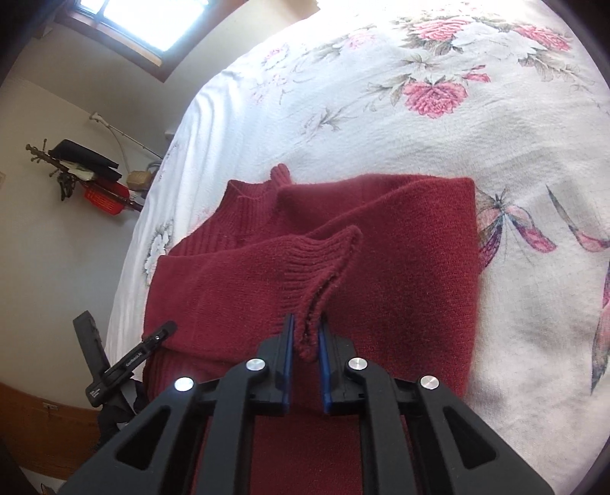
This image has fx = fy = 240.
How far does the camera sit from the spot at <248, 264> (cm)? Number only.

24.0

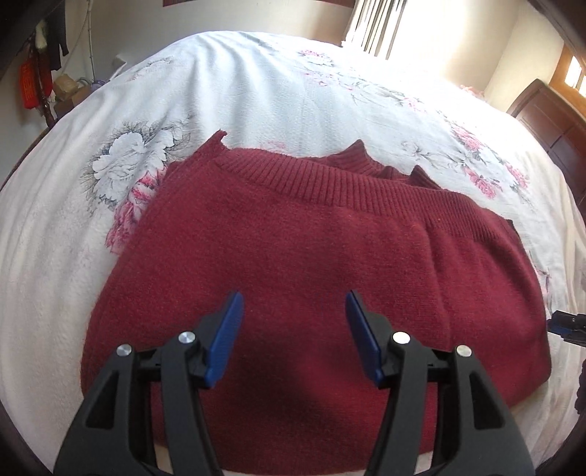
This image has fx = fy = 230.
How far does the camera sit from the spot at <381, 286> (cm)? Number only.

15.5

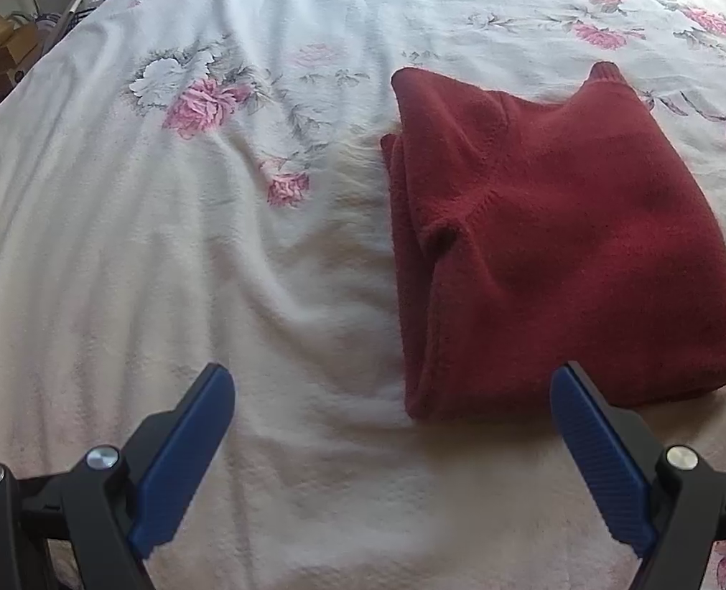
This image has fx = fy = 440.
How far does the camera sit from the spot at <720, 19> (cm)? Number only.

51.0

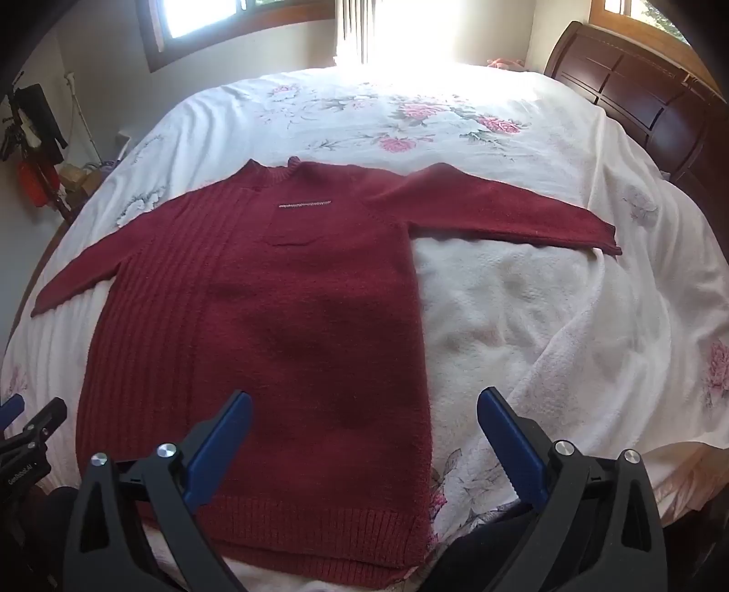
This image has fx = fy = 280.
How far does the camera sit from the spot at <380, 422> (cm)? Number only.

23.1

